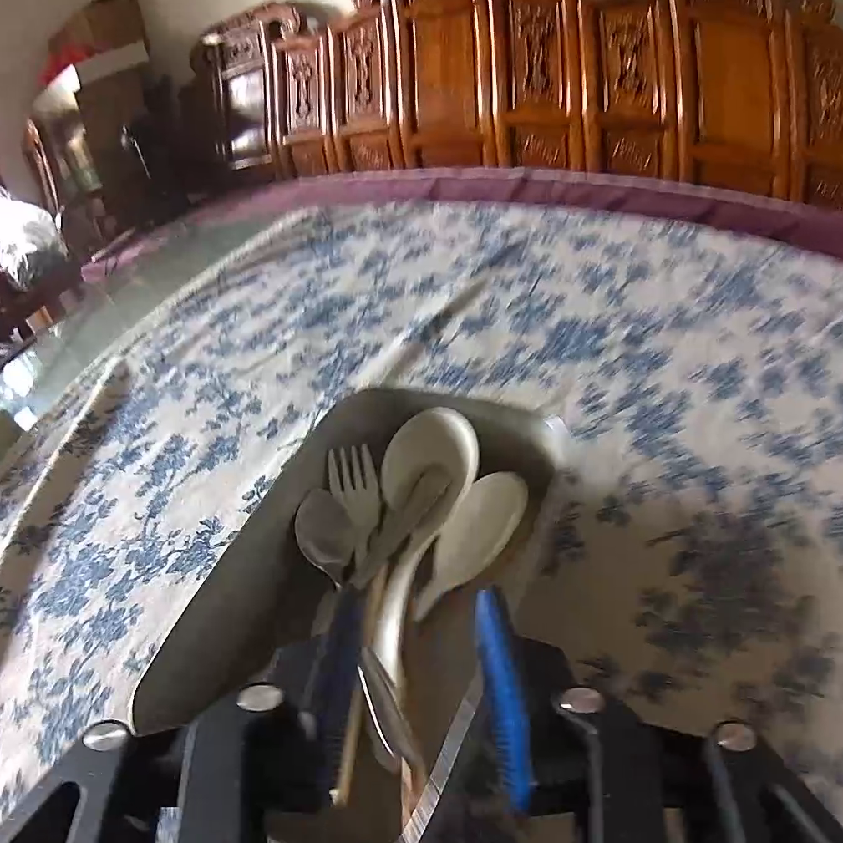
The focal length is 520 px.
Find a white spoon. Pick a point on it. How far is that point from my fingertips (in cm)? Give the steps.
Where the fingertips would meet: at (424, 617), depth ~ 12.9 cm
White spoon: at (490, 512), depth ~ 24.6 cm
Ahead = object depth - fingertip depth = 24.6 - 12.9 = 11.7 cm
Right of the fingertips ~ 3.3 cm
Down from the fingertips ~ -1.9 cm
Straight-line distance = sqrt(ahead**2 + right**2 + down**2) = sqrt(11.7**2 + 3.3**2 + (-1.9)**2) = 12.3 cm
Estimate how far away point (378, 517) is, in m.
0.257
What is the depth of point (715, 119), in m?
0.782
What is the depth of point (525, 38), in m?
0.870
